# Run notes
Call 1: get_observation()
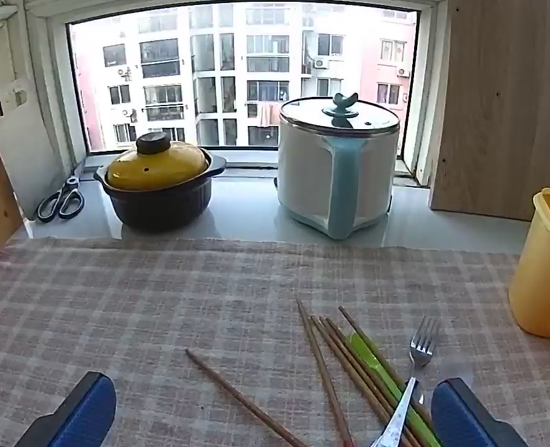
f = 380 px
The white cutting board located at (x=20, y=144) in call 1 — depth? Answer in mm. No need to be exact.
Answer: around 536 millimetres
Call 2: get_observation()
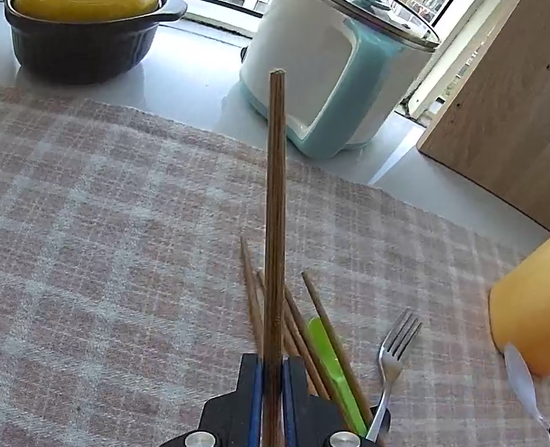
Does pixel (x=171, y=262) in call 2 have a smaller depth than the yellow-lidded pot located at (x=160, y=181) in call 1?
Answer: yes
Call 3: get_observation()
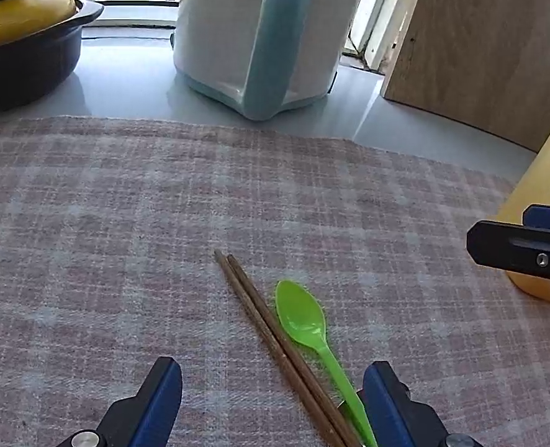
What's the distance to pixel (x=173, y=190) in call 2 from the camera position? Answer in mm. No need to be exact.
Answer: around 282 millimetres
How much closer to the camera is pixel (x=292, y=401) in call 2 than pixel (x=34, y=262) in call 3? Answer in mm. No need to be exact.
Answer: 106 millimetres
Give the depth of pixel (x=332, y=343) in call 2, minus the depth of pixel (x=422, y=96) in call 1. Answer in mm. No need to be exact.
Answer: -360 millimetres
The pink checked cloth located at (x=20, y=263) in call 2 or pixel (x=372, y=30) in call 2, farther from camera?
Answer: pixel (x=372, y=30) in call 2
